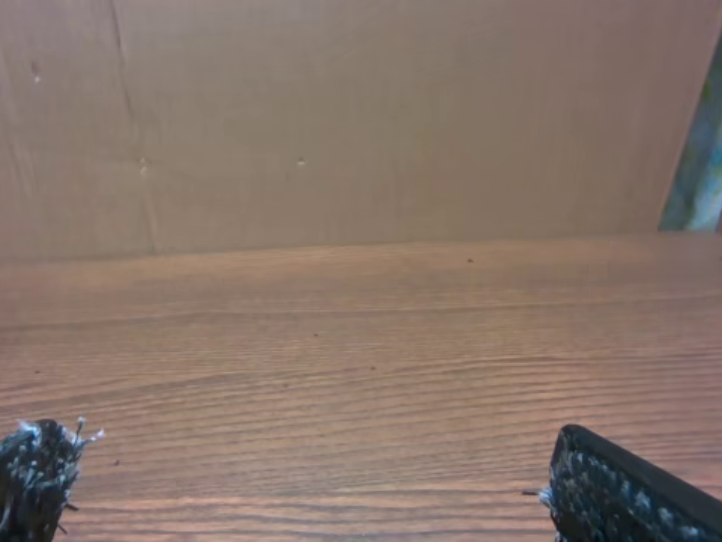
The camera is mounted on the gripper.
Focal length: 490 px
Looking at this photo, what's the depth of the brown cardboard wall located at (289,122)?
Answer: 56.7cm
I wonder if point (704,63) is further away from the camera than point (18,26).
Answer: Yes
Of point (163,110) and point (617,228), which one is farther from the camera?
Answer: Point (617,228)
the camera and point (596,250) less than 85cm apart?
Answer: Yes
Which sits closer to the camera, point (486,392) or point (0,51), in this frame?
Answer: Point (486,392)
